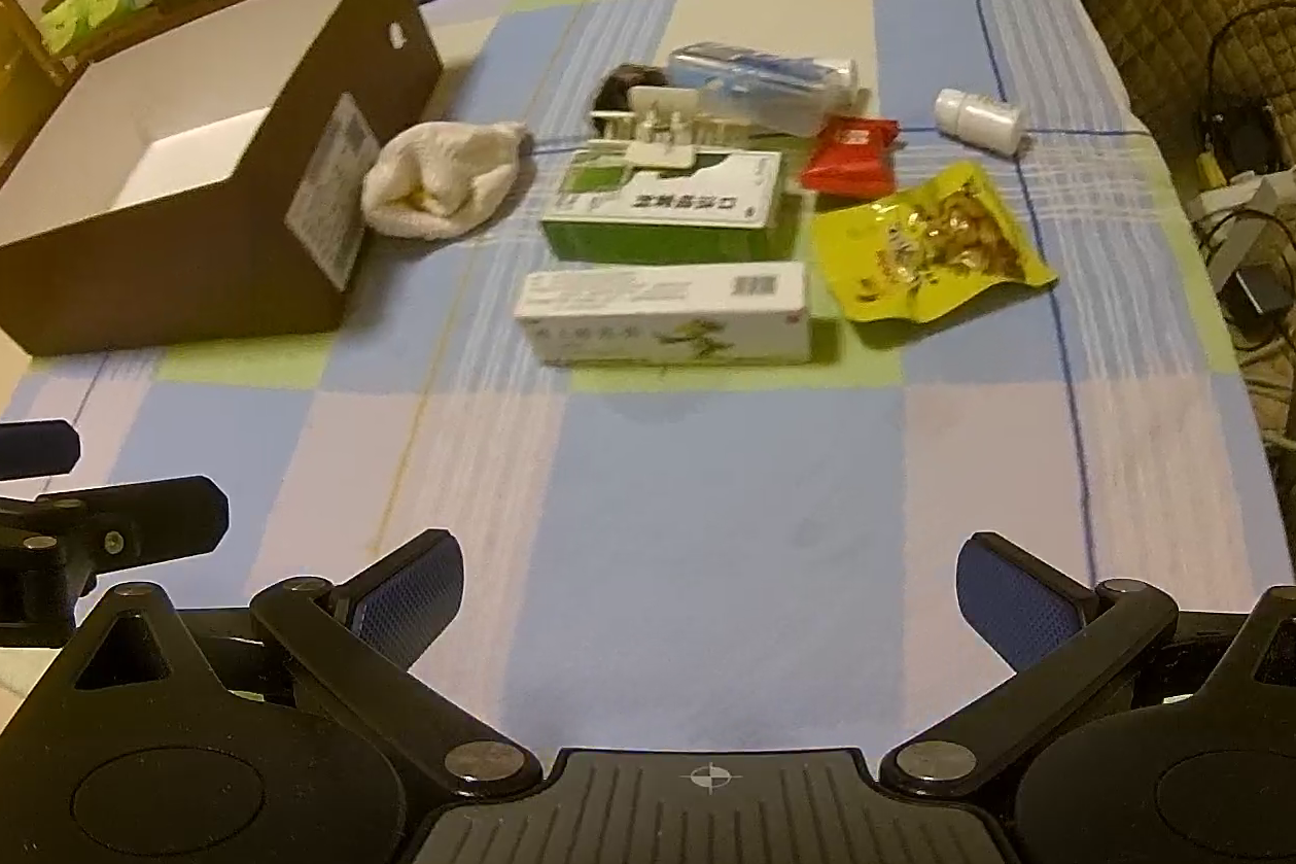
> If this photo were mirrored left to right, would the yellow snack bag seen at x=929, y=250 end up on the right half?
no
> To move the small white bottle seen at x=978, y=116 closer to the middle of the picture, which way would it have to go, right or left?
left
> In normalised coordinates running from -1 at the left edge to +1 at the right edge, is the small white bottle seen at x=978, y=116's horizontal coordinate positive or negative?
positive
> Does the red packet seen at x=850, y=156 fall inside the left half of the frame?
no
